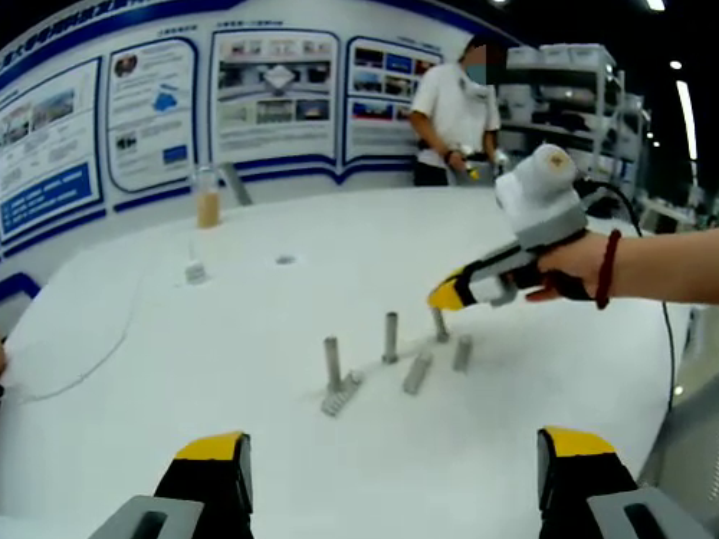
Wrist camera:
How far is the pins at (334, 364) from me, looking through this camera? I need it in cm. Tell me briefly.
The pins at (334, 364) sits about 26.4 cm away.

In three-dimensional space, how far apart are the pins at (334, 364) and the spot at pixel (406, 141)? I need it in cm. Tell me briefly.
I get 261.2 cm.

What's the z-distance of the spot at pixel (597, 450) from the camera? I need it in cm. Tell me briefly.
Close to 6.4 cm.

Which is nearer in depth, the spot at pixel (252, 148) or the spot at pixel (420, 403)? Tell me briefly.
The spot at pixel (420, 403) is closer.

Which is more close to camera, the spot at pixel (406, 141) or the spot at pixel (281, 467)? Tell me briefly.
The spot at pixel (281, 467), I think.

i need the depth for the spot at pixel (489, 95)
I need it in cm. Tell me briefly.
It's roughly 148.2 cm from the lens.

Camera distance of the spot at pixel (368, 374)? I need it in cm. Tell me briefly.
29.9 cm from the camera.

